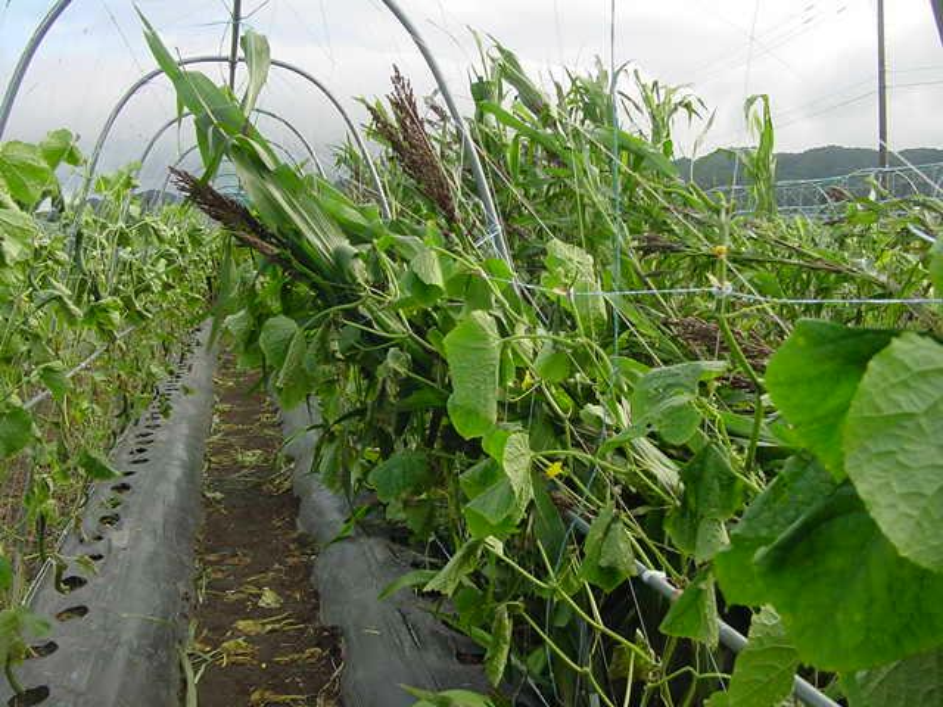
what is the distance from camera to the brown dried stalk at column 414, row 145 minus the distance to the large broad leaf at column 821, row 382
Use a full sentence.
Seen from the camera, the brown dried stalk at column 414, row 145 lies further off than the large broad leaf at column 821, row 382 by about 4.2 feet.
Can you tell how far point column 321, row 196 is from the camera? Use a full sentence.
In this image, the depth of point column 321, row 196 is roughly 9.7 feet.
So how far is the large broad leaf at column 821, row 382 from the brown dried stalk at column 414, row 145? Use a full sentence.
The large broad leaf at column 821, row 382 and the brown dried stalk at column 414, row 145 sit about 4.7 feet from each other.
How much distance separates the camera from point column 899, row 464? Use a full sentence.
Point column 899, row 464 is at a depth of 4.2 feet.
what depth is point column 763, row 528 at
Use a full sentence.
Along the camera's viewing axis, point column 763, row 528 is 4.6 feet out.
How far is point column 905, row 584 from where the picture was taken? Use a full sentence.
Seen from the camera, point column 905, row 584 lies at a depth of 4.3 feet.
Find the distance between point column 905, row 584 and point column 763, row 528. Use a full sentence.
The distance separating point column 905, row 584 and point column 763, row 528 is roughly 0.5 feet.
